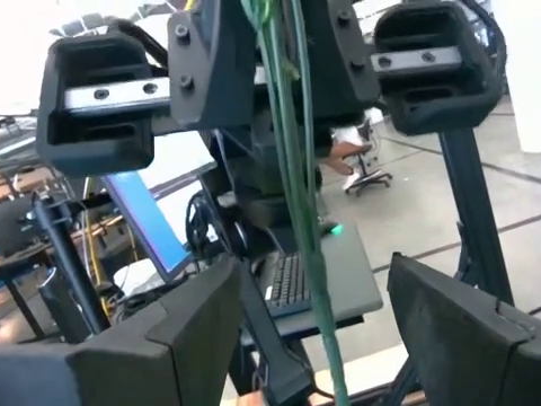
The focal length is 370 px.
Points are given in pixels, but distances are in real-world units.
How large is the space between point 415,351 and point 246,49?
0.311ft

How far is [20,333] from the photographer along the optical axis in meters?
4.048

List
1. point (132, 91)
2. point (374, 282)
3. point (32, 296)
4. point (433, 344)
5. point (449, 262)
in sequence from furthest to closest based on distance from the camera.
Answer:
point (32, 296) → point (449, 262) → point (374, 282) → point (132, 91) → point (433, 344)

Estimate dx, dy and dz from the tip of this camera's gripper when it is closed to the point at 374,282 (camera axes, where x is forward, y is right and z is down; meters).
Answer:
(0.794, 0.247, 0.179)

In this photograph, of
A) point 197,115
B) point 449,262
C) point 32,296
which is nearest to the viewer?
point 197,115

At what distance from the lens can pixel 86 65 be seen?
0.160 meters

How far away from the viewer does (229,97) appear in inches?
4.73

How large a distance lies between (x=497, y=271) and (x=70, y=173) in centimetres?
56.2

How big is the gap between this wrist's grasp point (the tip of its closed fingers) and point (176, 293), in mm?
46

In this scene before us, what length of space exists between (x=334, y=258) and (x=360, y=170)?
13.914ft

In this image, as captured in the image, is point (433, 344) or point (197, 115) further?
point (197, 115)

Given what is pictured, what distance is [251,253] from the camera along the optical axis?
282 millimetres

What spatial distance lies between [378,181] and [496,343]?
5084 millimetres

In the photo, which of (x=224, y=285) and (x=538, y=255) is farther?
(x=538, y=255)

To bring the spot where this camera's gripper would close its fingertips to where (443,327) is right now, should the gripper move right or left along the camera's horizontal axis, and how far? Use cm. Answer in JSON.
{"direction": "right", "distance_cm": 2.2}

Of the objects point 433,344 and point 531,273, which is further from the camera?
point 531,273

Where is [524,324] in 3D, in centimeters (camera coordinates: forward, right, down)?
(6.3, 4.6, 2.2)

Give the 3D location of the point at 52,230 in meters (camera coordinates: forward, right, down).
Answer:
(0.935, -0.551, 0.070)

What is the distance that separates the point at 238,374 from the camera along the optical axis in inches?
35.55

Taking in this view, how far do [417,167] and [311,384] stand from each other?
497.1 cm

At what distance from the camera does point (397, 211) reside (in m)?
3.858

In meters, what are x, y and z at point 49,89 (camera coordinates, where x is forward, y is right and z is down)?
(0.142, -0.085, -0.043)

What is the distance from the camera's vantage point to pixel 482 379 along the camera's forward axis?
0.206 ft

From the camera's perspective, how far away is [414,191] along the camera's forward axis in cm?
424.2

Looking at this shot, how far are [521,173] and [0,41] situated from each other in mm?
5025

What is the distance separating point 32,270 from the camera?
11.784 ft

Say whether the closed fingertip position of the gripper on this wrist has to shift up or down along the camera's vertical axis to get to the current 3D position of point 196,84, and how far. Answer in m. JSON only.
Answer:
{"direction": "up", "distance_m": 0.062}
